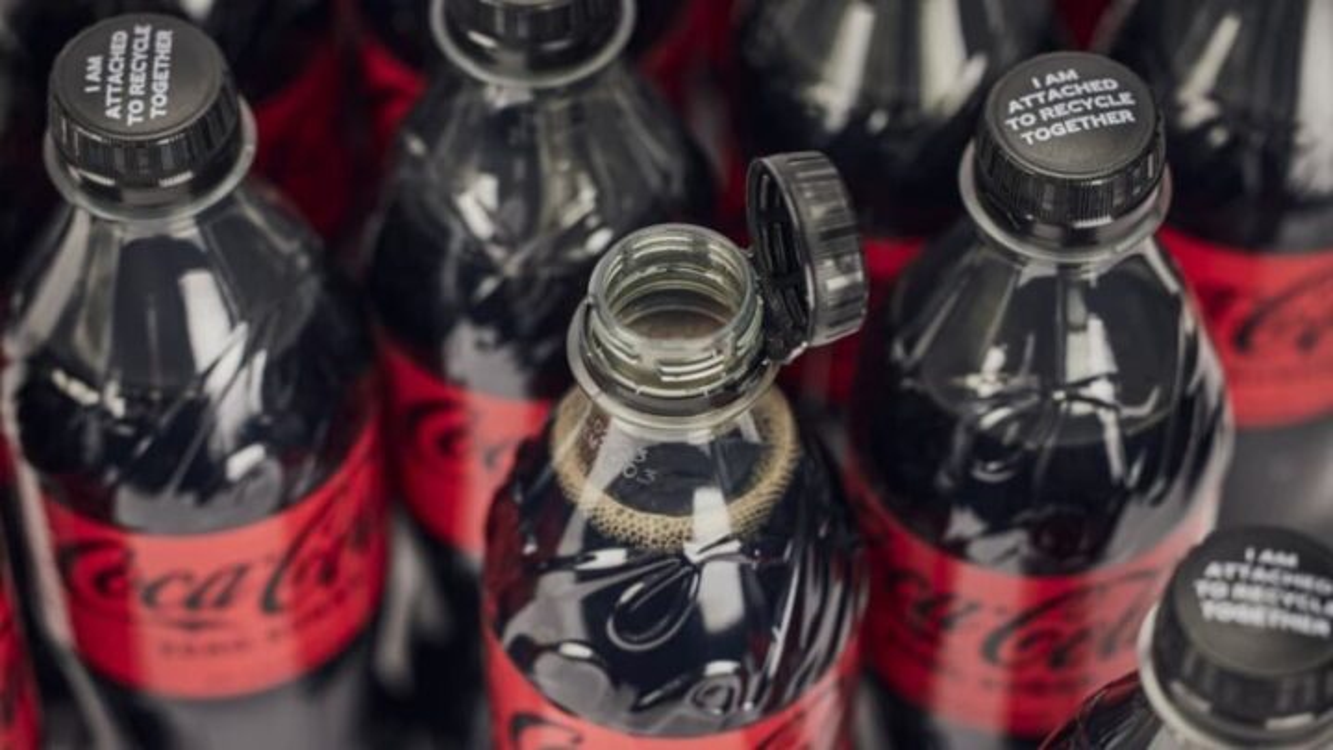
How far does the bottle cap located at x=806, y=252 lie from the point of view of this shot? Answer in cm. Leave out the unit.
62.4
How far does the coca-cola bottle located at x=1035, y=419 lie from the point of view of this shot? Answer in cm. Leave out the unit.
68.3
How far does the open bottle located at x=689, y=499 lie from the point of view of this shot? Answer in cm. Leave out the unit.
64.7
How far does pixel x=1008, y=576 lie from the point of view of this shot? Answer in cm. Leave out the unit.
70.3
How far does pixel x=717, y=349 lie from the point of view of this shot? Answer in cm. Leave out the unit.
62.9
